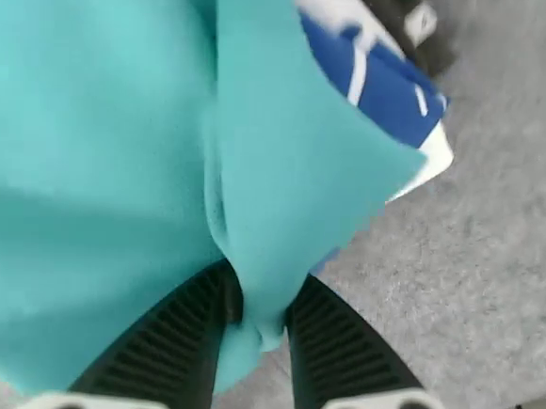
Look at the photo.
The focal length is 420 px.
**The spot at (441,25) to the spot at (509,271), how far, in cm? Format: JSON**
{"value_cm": 13.3}

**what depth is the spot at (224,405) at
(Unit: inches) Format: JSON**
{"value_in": 10.6}

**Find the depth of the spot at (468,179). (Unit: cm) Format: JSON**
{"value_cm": 20.8}

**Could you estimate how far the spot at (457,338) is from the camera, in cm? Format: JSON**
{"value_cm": 24.3}

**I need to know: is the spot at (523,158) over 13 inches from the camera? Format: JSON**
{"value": false}

